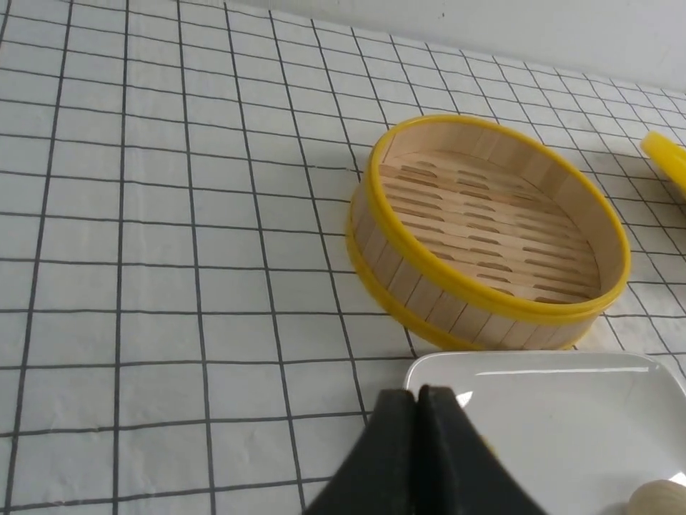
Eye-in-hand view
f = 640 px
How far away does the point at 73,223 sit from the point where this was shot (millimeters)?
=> 454 mm
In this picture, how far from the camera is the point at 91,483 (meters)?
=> 0.342 m
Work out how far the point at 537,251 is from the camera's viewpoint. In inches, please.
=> 20.6 in
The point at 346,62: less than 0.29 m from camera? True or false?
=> false
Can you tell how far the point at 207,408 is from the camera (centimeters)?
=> 38.8 cm
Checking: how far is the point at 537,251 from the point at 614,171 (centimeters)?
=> 28.4 cm
